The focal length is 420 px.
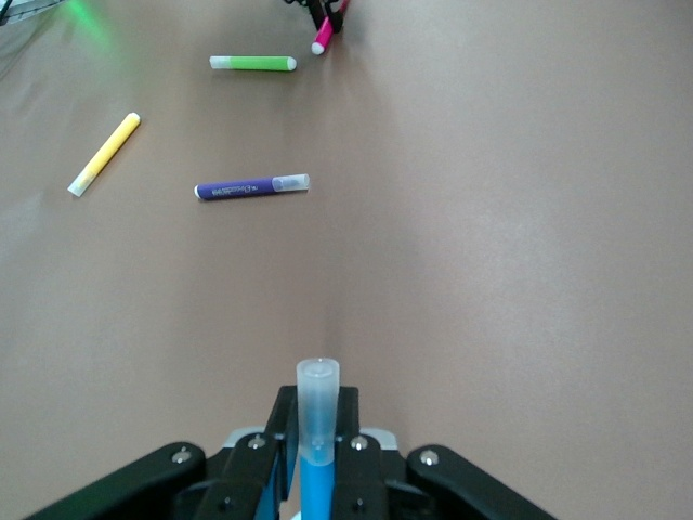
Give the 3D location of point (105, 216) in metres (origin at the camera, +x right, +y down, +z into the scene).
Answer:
(-0.292, -0.055, 0.498)

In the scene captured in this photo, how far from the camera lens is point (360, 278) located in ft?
1.195

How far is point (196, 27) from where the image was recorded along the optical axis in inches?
24.56

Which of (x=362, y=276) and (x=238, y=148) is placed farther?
(x=238, y=148)

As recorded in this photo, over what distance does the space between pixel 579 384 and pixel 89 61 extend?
31.98 inches

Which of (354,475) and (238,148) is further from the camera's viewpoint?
(238,148)

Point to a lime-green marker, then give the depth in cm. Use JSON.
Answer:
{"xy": [252, 64], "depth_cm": 53.2}

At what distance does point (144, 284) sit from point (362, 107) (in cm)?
29.6

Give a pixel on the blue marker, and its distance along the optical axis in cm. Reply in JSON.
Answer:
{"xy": [315, 483], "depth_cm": 14.7}

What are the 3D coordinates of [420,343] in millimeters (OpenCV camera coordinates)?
(55, 64, 325)

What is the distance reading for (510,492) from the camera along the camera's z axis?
0.320 feet

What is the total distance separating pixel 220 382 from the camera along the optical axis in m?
0.360

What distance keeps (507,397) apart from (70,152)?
0.625 metres

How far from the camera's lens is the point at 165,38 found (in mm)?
638

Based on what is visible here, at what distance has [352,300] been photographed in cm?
35.8

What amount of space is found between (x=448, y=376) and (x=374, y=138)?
0.248 metres

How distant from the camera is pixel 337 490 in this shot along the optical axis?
0.093m

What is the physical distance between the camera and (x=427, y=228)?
0.367 metres

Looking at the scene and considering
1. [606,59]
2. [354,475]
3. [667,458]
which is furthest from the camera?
[606,59]
